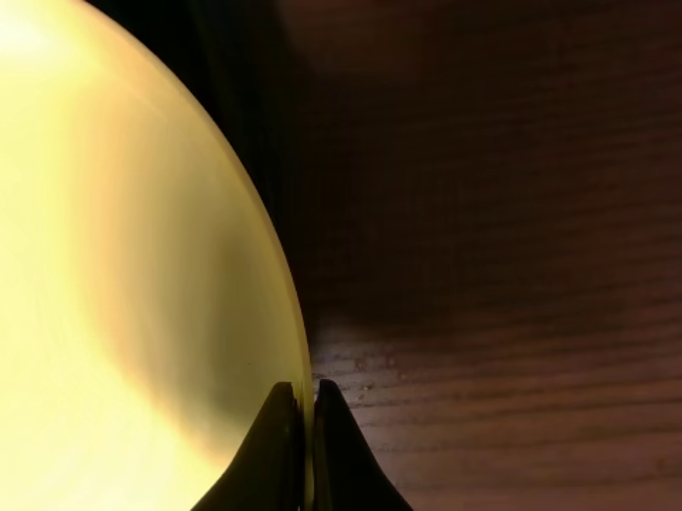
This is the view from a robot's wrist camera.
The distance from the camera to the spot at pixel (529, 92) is 12.1 cm.
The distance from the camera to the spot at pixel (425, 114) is 12.1 cm.
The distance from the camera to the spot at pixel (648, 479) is 14.0 cm.
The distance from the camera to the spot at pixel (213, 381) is 10.6 cm.
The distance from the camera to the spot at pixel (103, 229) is 10.2 cm.
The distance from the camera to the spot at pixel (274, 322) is 10.1 cm.
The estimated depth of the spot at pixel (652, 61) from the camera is 12.2 cm.
